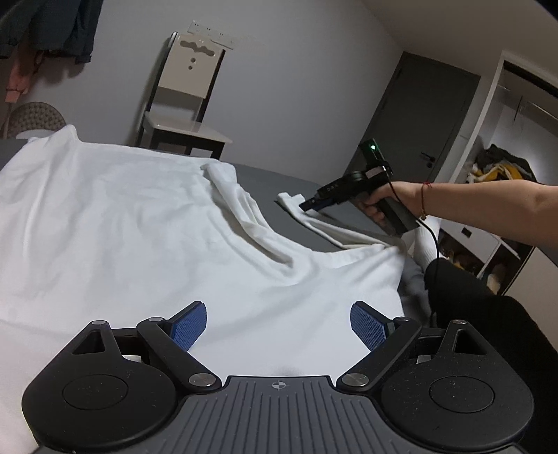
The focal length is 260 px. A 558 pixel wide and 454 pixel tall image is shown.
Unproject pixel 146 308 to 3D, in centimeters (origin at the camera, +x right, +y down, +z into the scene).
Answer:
(-9.9, 4.8, 17.4)

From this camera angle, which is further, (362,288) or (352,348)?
(362,288)

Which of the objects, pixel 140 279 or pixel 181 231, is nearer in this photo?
pixel 140 279

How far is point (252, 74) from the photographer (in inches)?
59.13

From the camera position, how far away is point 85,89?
0.979m

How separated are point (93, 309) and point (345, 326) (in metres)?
0.230

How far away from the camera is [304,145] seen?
6.848 ft

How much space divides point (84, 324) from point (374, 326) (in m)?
0.175

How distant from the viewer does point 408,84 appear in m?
2.116

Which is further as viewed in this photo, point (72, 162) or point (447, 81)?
point (447, 81)

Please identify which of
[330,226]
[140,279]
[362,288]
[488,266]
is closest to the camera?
[140,279]

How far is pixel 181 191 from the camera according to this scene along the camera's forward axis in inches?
14.02

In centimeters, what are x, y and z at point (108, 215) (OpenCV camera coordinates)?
(-18.2, -3.0, 23.7)

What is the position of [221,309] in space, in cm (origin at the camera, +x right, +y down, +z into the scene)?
(-4.9, 5.3, 21.1)

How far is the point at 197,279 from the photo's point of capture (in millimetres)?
228

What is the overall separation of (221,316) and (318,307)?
108 millimetres

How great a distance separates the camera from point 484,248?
61.09 inches

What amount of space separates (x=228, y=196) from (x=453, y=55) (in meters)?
2.763

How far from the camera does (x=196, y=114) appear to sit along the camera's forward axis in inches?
57.19

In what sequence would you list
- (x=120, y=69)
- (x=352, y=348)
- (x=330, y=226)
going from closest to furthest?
(x=352, y=348) < (x=330, y=226) < (x=120, y=69)

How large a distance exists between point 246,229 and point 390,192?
23.9 centimetres

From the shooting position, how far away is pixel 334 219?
0.558 m

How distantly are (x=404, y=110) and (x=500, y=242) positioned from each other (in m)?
1.540
